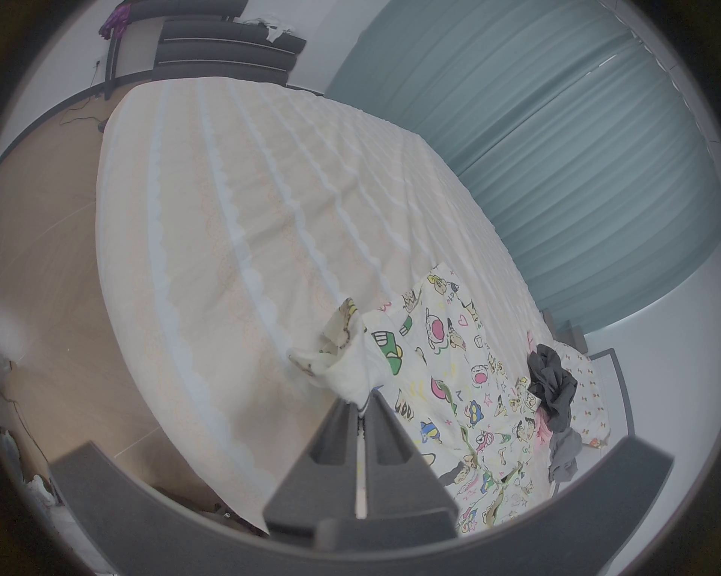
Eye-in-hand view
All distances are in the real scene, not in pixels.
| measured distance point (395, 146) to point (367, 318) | 677 millimetres |
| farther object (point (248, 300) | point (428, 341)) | point (428, 341) |
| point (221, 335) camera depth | 129 millimetres |
